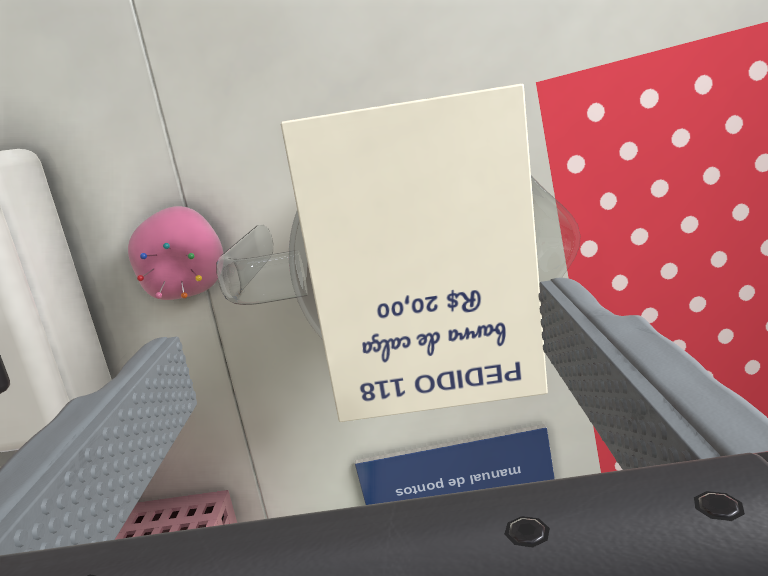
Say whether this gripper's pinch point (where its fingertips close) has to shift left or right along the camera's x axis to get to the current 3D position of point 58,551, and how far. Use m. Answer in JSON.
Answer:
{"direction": "left", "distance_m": 0.034}

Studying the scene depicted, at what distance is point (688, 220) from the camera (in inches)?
16.12

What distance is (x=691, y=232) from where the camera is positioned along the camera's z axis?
1.351 feet

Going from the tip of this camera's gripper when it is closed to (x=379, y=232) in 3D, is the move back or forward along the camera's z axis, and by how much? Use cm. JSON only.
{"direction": "forward", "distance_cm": 7.1}

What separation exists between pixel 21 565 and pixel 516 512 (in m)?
0.060

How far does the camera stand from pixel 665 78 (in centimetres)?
38.2

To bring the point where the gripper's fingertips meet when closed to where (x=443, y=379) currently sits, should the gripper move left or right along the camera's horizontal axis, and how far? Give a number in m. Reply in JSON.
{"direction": "right", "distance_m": 0.034}

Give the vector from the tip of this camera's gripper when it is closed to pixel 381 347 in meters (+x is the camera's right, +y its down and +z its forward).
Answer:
(0.005, 0.010, 0.087)

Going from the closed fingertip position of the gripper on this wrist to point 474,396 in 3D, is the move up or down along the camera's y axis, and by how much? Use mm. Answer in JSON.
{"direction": "down", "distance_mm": 34}

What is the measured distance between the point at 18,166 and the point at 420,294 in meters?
0.268

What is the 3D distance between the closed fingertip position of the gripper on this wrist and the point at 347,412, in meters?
0.105

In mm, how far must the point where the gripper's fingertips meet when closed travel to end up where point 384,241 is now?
82

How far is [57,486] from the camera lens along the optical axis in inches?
4.48

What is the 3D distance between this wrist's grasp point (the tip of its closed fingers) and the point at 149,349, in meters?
0.063

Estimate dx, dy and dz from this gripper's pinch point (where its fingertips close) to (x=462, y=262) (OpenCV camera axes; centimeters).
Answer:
(4.1, -2.9, 7.5)

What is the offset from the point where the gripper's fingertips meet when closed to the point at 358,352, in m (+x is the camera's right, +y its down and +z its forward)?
(-0.005, 0.012, 0.087)

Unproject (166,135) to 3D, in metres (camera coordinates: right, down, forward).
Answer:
(-0.144, -0.101, 0.392)

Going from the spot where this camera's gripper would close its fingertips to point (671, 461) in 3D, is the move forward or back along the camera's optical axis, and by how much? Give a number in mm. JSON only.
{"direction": "back", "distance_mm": 87}

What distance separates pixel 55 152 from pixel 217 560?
401mm

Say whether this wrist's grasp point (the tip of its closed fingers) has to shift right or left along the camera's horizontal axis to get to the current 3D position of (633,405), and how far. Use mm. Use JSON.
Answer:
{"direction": "right", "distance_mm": 54}
